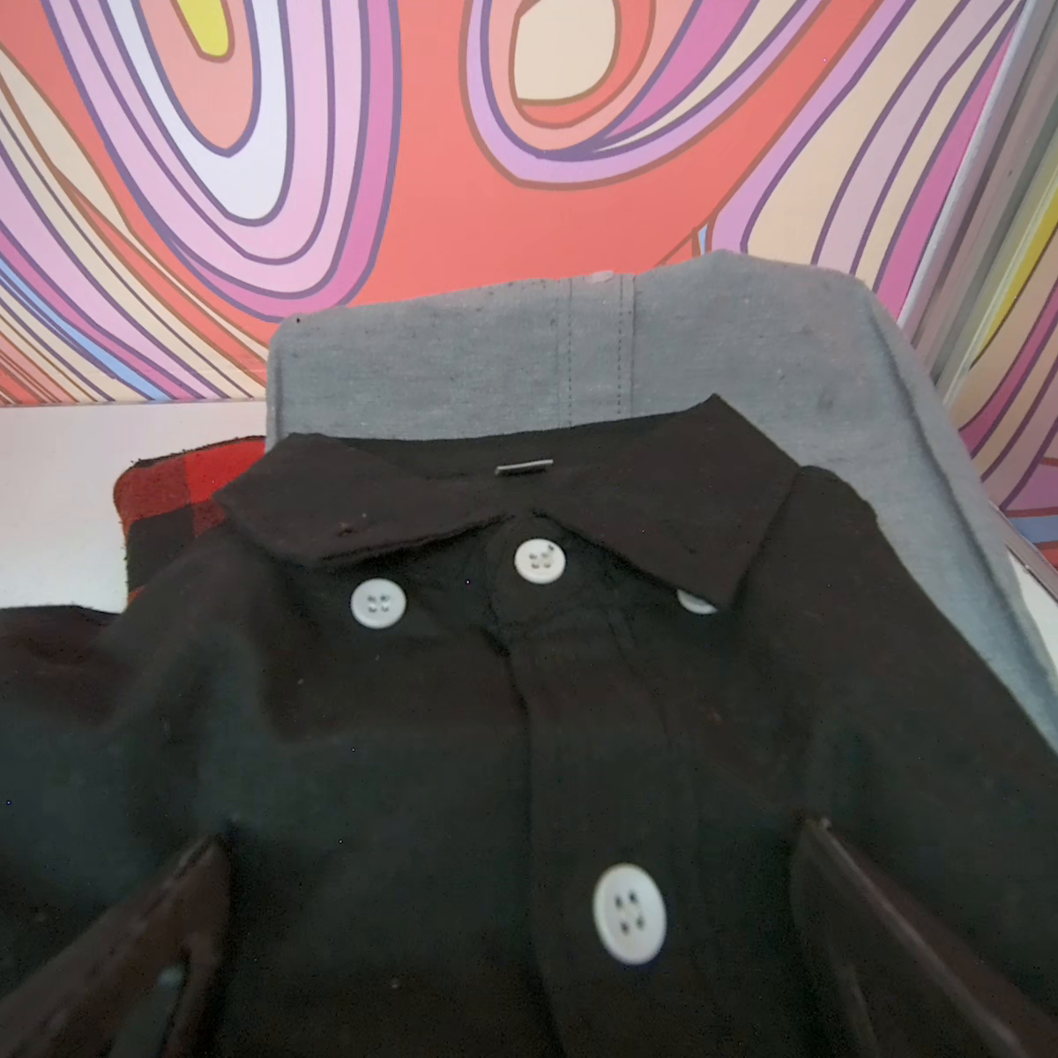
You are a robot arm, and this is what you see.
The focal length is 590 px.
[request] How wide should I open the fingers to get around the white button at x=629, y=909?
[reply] 0.4 inches
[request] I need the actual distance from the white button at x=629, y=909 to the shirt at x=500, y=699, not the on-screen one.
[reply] 1.6 inches
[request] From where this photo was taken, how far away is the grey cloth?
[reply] 9.0 inches
